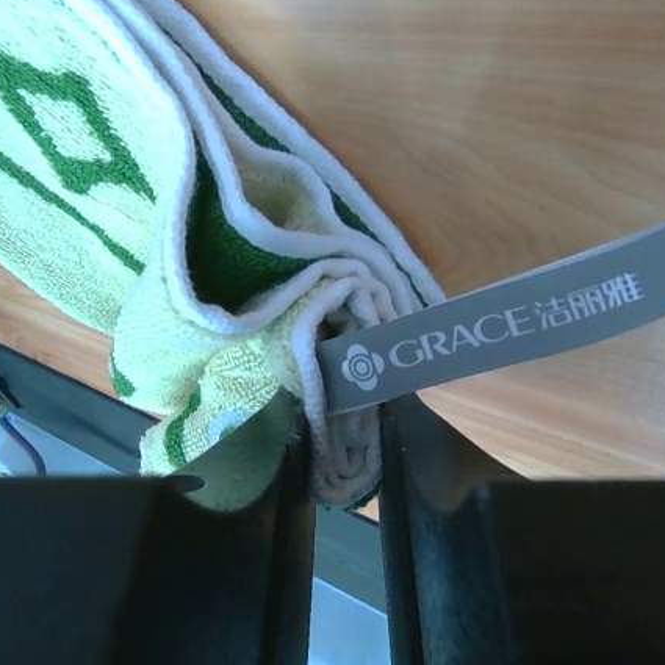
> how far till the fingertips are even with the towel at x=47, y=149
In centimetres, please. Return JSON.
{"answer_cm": 3.3}
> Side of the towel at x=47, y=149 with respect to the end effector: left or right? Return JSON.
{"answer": "left"}
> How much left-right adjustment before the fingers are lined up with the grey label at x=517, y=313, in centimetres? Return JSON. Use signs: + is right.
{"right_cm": 2.6}
